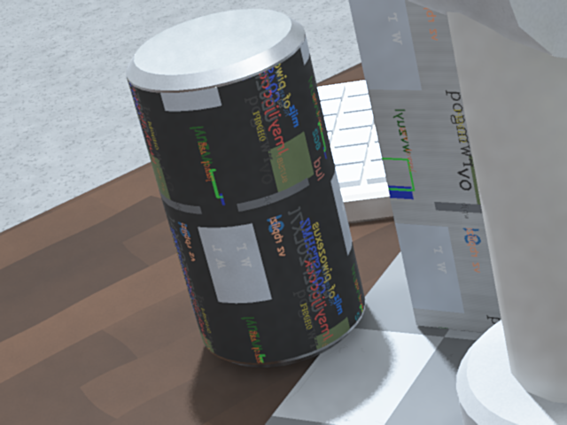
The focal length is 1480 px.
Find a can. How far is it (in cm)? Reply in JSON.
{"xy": [249, 185], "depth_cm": 51.9}
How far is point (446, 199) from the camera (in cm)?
52.5
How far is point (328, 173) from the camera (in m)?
0.540
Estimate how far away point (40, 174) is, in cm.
310.7
